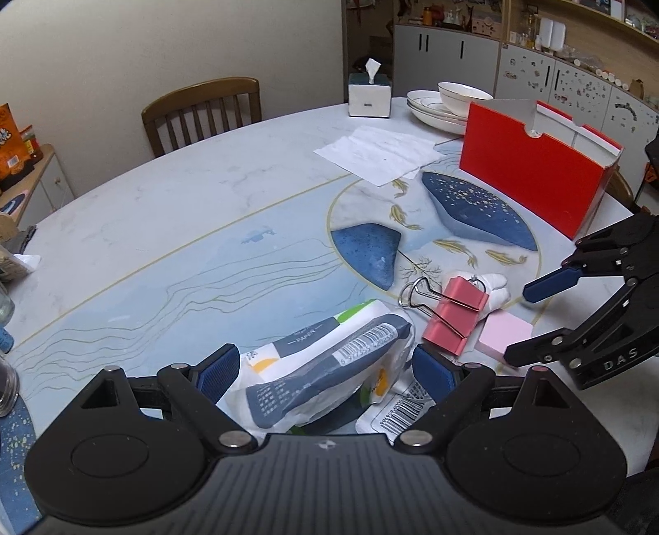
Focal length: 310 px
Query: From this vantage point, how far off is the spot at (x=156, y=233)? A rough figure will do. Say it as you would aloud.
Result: Thirty-three centimetres.
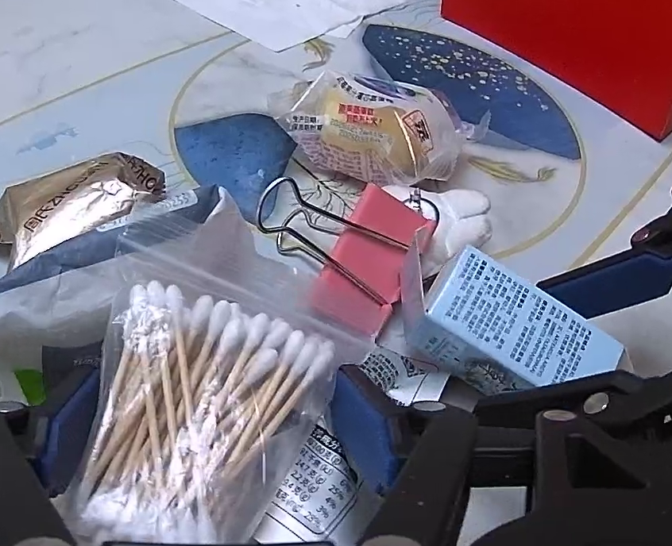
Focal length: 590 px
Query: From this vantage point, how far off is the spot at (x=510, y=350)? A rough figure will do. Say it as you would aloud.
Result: Nineteen centimetres.
